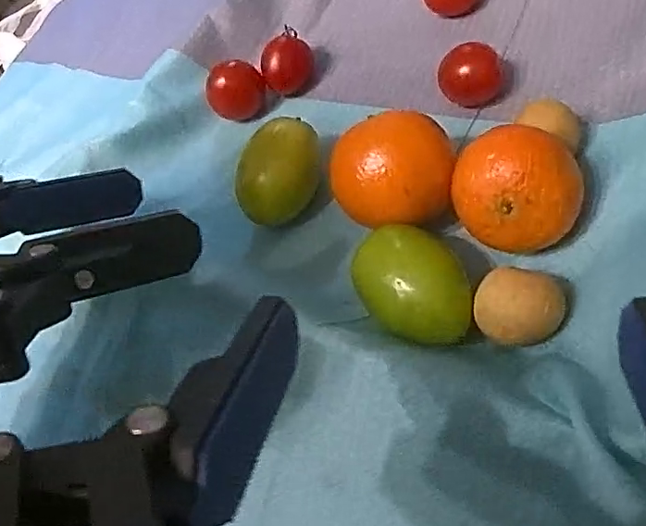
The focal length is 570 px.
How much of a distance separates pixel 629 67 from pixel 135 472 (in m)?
0.22

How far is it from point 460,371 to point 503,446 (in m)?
0.03

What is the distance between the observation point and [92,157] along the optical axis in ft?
0.92

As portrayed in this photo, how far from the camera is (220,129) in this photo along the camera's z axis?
0.948 ft

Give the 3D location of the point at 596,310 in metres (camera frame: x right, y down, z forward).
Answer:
(0.080, 0.016, 0.156)

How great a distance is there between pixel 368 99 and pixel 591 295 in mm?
147

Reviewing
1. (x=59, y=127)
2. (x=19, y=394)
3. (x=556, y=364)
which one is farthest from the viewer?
(x=59, y=127)

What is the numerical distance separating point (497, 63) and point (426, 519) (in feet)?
0.57

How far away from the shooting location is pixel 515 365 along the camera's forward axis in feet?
0.52

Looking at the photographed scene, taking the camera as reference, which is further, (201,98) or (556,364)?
(201,98)

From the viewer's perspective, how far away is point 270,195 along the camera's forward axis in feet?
0.73

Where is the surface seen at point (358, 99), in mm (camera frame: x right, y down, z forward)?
(16, -77, 263)

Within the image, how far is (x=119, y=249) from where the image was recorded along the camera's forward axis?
5.83 inches

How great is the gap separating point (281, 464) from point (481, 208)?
0.339 ft

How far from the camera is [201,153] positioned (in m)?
0.28

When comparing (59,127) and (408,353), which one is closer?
(408,353)

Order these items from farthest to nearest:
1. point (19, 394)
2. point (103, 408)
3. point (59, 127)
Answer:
point (59, 127) > point (19, 394) > point (103, 408)

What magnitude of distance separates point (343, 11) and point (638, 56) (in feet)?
0.56

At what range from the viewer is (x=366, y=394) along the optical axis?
16.3 centimetres

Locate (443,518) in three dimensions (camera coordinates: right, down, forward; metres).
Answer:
(0.028, 0.069, 0.140)

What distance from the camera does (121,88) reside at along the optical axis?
1.179 feet

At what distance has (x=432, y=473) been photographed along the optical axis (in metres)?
0.14

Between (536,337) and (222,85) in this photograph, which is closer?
(536,337)
